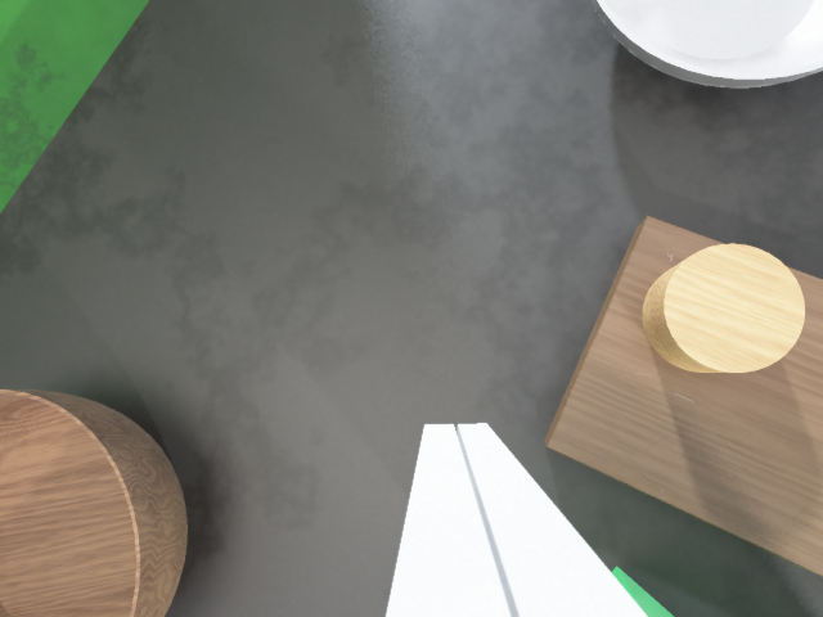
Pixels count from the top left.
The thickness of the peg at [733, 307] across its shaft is 4.1 cm.
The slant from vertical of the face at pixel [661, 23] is 90 degrees.
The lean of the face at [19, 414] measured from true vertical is 21 degrees.
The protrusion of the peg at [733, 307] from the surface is 2.9 cm.
